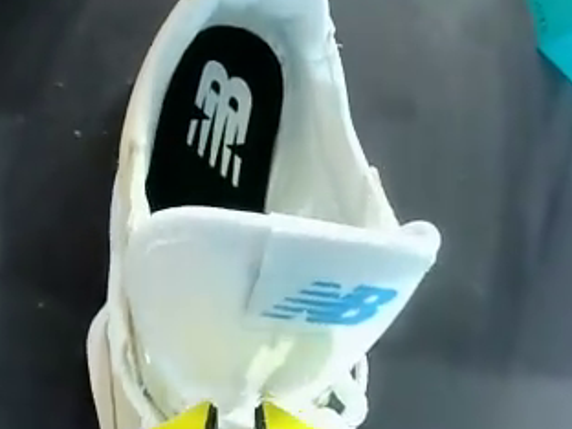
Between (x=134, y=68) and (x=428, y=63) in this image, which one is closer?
(x=134, y=68)

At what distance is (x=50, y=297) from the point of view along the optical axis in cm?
17.8

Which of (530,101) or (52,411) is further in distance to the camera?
(530,101)

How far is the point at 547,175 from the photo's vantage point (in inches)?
12.57

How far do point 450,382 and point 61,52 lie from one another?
13.82 inches

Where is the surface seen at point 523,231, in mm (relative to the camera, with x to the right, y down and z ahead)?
(211, 9, 296)

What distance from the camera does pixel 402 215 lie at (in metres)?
0.253

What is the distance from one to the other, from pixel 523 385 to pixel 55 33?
0.463m

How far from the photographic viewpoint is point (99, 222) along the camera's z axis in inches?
7.55

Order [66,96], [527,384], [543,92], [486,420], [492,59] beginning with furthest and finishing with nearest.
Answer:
[543,92], [492,59], [527,384], [486,420], [66,96]

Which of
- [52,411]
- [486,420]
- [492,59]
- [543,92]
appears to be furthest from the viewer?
[543,92]

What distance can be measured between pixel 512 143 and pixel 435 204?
0.400 ft

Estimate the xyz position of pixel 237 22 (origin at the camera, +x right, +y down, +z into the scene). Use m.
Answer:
(-0.017, -0.076, 0.138)

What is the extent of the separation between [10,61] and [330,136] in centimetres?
20.2

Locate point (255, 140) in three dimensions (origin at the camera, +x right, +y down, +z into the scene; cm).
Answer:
(-1.3, -3.4, 17.5)

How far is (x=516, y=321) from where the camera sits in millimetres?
284

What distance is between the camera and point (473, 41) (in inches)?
12.04

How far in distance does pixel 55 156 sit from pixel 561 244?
0.433 m

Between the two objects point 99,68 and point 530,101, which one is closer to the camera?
point 99,68

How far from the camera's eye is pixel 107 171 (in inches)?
7.72

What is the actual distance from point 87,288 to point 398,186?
0.670ft

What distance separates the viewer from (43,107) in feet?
0.615

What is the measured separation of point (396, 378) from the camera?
0.239 m
